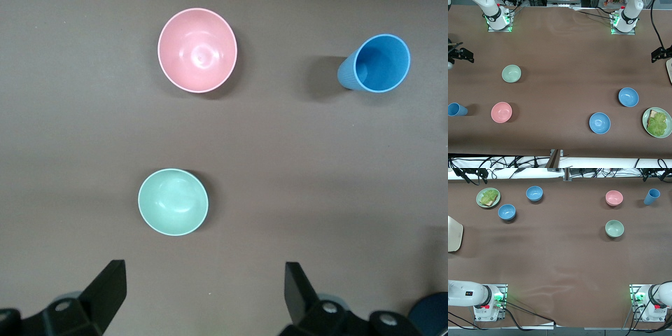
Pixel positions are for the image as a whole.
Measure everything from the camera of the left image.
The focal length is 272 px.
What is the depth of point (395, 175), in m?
0.539
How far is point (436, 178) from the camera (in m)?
0.536
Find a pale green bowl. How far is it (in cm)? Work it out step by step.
Position in the image: (172, 202)
Endpoints: (138, 202), (208, 202)
Size in the image = 208 − 138 = 70 px
Actual size ≈ 13.5 cm
Distance from the camera = focal length × actual size ÷ size in the image = 272 × 13.5 ÷ 70 = 52.5 cm
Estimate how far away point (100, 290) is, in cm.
11.9
